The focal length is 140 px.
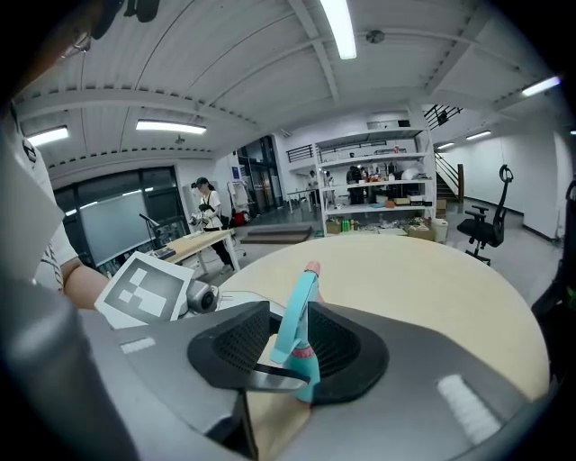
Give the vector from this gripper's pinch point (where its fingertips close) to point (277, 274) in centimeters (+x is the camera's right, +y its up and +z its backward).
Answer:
(-3.6, -10.9, -41.4)

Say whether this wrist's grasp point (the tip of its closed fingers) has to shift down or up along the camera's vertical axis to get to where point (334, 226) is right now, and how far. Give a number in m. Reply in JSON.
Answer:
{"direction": "up", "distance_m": 0.173}

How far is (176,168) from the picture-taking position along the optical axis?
279.6 cm

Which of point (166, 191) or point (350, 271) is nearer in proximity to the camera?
point (350, 271)

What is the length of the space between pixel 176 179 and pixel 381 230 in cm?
486.8

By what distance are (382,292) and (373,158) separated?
2.265m

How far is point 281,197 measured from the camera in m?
6.366

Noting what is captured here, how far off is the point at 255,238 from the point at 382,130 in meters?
3.355

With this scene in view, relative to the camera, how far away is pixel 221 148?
335.2 centimetres

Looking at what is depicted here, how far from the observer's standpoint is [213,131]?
2.438 metres

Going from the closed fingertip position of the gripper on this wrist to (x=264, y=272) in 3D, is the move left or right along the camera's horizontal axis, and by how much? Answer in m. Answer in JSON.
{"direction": "left", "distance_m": 0.094}

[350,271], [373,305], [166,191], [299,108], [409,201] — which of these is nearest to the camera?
[373,305]

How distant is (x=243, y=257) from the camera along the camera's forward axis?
8.539ft

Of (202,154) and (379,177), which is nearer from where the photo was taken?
(379,177)

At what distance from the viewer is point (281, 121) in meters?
2.505

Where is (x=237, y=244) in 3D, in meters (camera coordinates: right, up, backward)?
(-1.329, -0.298, -3.384)

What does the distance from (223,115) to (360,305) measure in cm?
319.1

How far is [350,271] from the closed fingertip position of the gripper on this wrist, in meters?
0.420

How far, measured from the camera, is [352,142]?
85.33 inches

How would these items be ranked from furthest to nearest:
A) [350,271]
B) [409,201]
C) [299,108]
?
[299,108] > [409,201] > [350,271]

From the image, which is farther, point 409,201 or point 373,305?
point 409,201

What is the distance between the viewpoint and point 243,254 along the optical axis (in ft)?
8.868

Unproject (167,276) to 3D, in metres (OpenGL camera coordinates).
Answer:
(-0.118, -0.043, -0.103)

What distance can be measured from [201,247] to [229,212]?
337.1 cm

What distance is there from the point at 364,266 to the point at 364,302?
178 millimetres

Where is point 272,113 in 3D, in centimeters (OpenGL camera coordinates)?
(-35.6, 261.3, -240.5)

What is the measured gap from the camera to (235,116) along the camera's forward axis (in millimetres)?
2153
